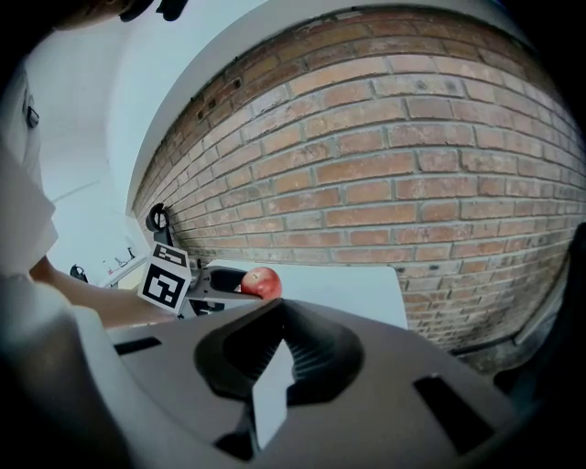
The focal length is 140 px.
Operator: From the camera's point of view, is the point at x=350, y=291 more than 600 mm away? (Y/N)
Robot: N.
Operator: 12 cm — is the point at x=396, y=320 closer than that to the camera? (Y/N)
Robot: N.
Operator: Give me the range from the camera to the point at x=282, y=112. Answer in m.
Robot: Approximately 0.281 m.
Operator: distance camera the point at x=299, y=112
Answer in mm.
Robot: About 267 mm from the camera.
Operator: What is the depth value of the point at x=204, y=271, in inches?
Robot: 9.4 in.
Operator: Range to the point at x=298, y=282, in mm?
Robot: Maybe 400 mm.
